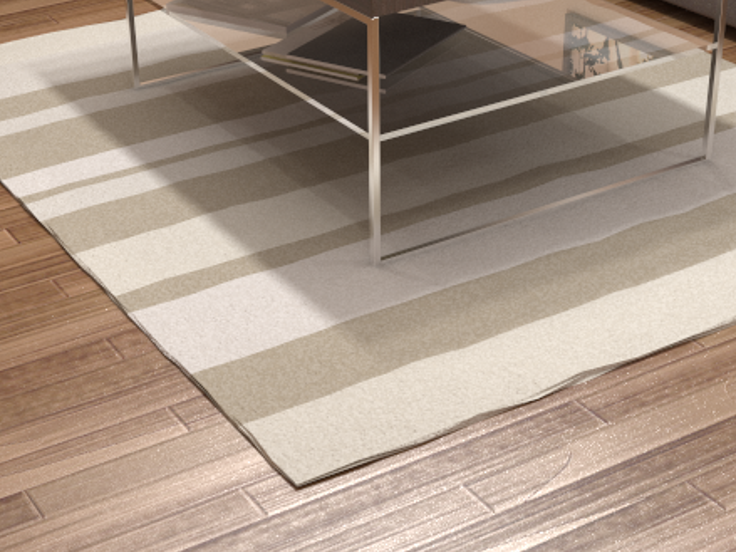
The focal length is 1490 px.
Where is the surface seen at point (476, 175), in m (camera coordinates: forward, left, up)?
(3.19, -0.23, 0.22)

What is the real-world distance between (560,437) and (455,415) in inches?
6.7

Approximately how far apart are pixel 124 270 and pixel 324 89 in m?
0.53

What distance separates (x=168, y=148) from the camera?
334cm

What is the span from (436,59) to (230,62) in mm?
870

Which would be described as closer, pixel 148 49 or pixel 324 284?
pixel 324 284

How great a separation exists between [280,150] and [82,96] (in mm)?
603

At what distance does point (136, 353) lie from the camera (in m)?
2.60

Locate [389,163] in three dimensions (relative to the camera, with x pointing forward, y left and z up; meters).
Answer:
(3.25, -0.05, 0.25)

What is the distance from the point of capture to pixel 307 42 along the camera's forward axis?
10.2ft

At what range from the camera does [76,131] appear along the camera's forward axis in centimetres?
343

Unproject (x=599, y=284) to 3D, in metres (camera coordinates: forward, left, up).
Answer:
(2.77, -0.42, -0.01)

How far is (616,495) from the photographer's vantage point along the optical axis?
224 cm

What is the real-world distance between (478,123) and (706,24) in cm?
91

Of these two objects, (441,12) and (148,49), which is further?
(148,49)

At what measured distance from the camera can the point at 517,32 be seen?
3.20m

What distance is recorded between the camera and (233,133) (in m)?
3.41

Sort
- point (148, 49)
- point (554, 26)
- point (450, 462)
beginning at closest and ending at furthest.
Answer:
1. point (450, 462)
2. point (554, 26)
3. point (148, 49)

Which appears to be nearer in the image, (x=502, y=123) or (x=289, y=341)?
(x=289, y=341)

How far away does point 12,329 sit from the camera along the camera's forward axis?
8.76 feet

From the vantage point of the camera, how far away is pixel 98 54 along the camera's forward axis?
12.7 feet

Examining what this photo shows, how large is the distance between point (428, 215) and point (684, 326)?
0.61m

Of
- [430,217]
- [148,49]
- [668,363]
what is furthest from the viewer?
[148,49]
